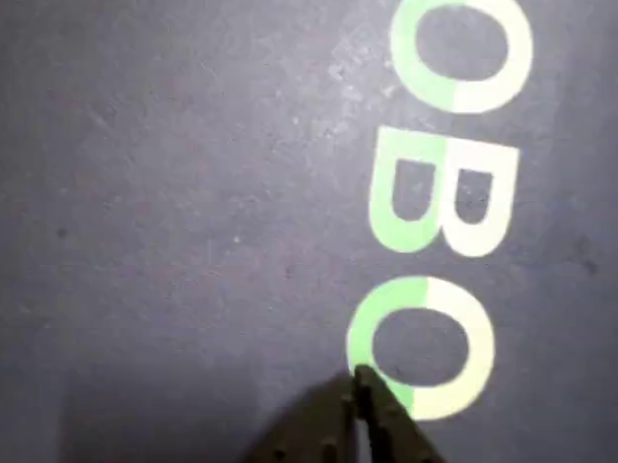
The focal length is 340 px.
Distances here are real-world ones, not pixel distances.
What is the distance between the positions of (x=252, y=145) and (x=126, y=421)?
7.7cm

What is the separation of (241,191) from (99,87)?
1.68 inches

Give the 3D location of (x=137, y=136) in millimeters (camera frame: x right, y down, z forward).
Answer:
(-43, -24, 86)

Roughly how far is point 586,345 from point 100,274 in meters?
0.137

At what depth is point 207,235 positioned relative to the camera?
0.288 ft

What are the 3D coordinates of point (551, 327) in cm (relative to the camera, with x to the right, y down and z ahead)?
(7.0, 2.8, 9.8)

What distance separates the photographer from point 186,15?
0.087m

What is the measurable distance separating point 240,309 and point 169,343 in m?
0.020

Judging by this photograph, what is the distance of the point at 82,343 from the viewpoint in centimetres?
8.5

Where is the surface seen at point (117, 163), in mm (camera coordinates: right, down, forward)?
(-47, -17, 85)

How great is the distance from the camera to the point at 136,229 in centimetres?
8.6

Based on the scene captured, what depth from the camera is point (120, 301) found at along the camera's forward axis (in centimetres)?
8.6

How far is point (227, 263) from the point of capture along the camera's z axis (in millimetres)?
88

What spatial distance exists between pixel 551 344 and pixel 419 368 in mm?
40

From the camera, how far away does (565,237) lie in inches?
3.86

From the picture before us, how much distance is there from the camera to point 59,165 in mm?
84

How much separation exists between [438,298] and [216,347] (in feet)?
0.200

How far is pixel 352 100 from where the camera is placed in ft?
0.299
